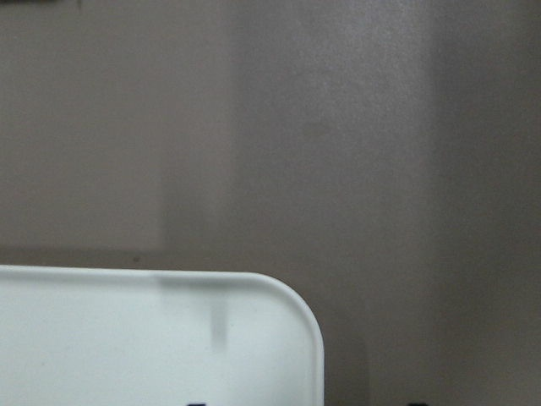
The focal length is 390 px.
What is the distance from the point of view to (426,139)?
18.0 centimetres

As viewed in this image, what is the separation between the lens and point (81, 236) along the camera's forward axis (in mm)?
212

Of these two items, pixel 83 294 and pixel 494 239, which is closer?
pixel 494 239

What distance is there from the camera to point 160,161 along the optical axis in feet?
0.671

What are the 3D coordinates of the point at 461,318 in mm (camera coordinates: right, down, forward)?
(85, 52, 174)

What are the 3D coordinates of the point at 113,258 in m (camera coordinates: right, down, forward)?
(-0.084, 0.030, 0.207)

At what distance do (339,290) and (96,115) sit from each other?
0.158 meters

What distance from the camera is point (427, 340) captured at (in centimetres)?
17.6

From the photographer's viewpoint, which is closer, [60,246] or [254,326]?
[254,326]

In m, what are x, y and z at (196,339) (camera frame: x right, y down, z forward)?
(-0.037, 0.068, 0.194)

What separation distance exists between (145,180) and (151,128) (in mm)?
27

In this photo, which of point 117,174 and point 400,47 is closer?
point 400,47

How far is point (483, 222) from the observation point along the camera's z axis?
0.571 ft

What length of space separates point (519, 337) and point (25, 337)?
9.66 inches

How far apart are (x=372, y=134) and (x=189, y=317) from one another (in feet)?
0.415

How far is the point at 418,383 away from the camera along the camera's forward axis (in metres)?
0.176

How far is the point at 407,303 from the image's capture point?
17.9 centimetres

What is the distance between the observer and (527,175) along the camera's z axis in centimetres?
17.2

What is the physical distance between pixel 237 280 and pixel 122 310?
63mm

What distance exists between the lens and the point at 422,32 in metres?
0.183

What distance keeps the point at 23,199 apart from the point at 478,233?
23.7cm
